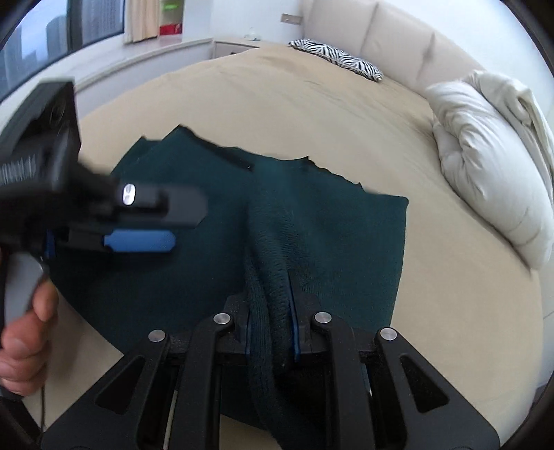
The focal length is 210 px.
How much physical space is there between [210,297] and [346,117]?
467 millimetres

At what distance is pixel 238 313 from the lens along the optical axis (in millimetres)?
83

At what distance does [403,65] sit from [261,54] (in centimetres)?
103.1

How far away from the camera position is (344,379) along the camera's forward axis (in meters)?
0.045

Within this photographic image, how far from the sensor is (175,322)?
136 millimetres

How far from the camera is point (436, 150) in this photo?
1.697ft

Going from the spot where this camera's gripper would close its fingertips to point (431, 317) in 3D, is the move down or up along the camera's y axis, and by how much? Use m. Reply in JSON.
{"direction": "down", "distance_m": 0.078}

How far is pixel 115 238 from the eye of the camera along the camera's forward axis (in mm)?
133

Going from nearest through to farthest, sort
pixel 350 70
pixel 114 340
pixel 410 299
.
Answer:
pixel 114 340 → pixel 410 299 → pixel 350 70

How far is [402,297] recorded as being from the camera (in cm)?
20.3

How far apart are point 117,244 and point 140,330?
0.069 m

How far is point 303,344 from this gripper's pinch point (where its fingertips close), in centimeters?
6.6

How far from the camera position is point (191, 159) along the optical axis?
236 millimetres

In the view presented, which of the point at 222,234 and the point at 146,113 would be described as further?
the point at 146,113

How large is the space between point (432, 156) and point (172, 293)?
2.203ft

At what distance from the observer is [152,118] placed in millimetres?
301

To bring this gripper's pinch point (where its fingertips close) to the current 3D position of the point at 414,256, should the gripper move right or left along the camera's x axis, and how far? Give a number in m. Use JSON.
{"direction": "right", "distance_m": 0.188}

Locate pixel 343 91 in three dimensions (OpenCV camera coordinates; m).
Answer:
(0.228, -0.430, 0.570)

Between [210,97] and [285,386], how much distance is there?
0.465 m

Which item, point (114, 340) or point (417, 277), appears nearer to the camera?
point (114, 340)

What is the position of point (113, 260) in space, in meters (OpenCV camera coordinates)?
(-0.137, 0.030, 0.146)

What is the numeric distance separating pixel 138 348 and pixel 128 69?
1.440 m

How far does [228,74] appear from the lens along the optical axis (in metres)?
0.472

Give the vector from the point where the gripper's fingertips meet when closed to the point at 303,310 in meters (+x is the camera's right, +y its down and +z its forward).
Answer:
(0.011, -0.002, -0.049)

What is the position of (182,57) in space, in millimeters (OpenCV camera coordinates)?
(-656, -1215, 1103)

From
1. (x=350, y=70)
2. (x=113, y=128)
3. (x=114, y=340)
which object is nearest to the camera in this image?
(x=114, y=340)

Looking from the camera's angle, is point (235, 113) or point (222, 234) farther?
point (235, 113)
